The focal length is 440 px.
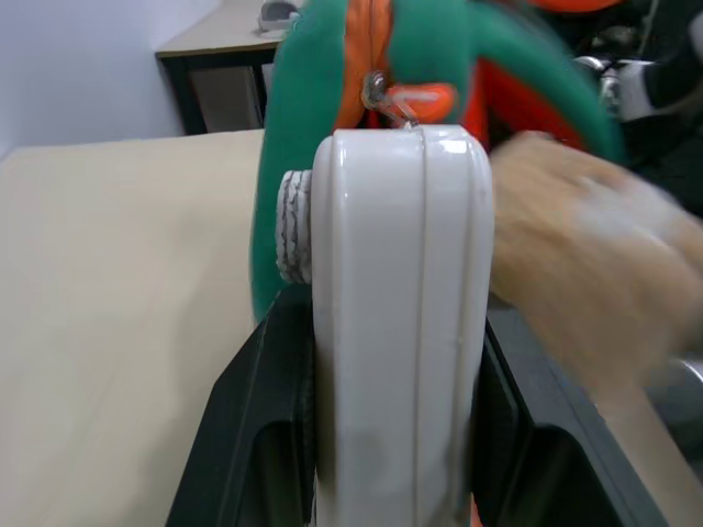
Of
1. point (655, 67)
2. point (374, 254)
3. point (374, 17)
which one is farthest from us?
point (655, 67)

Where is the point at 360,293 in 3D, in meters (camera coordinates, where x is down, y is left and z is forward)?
(0.004, -0.001, 0.063)

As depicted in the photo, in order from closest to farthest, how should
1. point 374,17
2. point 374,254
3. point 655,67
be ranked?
point 374,254 < point 374,17 < point 655,67

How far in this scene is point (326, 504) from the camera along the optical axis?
6.9cm

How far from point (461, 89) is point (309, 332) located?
9.7 centimetres

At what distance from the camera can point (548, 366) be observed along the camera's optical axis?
63 millimetres

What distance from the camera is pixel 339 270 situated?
0.062 meters

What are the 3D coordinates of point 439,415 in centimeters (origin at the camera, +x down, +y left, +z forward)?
(2.3, -1.3, 6.5)

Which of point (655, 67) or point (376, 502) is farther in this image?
point (655, 67)

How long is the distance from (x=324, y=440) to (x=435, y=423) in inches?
0.69

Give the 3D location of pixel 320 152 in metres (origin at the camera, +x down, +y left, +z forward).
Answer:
(-0.018, 0.005, 0.069)

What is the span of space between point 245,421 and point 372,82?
0.340 ft

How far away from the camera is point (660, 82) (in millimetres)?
329

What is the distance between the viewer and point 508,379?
0.203 feet

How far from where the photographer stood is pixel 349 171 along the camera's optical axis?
0.209 feet

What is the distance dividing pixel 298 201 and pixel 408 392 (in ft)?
0.115

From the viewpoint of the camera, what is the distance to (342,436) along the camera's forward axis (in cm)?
6.6

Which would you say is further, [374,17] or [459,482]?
[374,17]

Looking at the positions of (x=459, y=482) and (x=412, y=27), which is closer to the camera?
(x=459, y=482)

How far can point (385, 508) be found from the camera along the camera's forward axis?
68mm

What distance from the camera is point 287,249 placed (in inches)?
2.89

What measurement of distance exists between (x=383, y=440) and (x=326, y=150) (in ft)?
0.149
